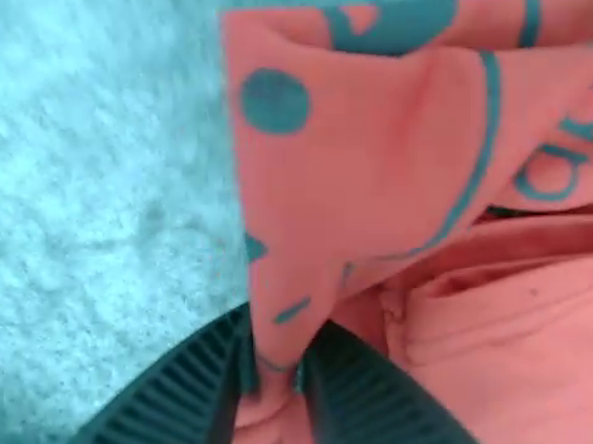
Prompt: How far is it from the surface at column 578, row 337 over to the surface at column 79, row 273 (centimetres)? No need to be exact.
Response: 13cm

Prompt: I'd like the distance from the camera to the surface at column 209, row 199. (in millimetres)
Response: 151mm

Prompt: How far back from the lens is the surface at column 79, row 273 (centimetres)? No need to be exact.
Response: 16cm

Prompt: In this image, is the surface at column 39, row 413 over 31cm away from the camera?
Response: no

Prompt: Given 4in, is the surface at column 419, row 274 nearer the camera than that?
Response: no

